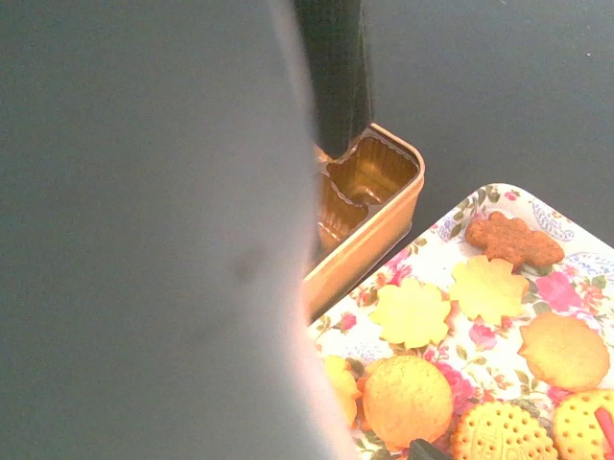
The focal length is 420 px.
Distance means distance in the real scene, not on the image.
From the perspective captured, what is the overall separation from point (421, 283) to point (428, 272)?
10 millimetres

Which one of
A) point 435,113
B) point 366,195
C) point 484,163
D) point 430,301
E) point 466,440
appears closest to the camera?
point 466,440

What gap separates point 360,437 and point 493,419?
2.55 inches

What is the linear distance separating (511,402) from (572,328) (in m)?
0.051

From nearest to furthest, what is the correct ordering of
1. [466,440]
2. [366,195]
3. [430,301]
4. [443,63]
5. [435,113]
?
1. [466,440]
2. [430,301]
3. [366,195]
4. [435,113]
5. [443,63]

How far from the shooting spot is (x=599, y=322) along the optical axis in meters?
0.235

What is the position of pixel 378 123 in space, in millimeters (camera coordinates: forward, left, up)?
(337, -58, 87)

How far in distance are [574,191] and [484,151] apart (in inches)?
2.59

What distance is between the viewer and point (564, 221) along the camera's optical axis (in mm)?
259

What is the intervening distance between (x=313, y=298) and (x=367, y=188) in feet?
0.325

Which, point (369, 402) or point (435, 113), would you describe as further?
point (435, 113)

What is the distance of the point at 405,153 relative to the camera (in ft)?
0.823

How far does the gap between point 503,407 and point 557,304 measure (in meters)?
0.078

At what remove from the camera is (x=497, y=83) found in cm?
35.7

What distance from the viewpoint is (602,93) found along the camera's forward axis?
1.127ft

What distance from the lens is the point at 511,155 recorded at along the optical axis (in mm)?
310

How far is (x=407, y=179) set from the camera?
0.844 feet

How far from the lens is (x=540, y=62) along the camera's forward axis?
369 mm

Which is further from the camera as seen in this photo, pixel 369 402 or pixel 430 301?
pixel 430 301

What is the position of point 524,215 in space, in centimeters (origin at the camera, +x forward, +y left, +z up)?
(27.3, -14.3, 1.0)

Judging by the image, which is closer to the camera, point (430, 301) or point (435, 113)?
point (430, 301)

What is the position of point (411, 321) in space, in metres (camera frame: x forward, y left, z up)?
(0.227, -0.057, -0.050)

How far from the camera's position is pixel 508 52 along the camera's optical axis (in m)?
0.380
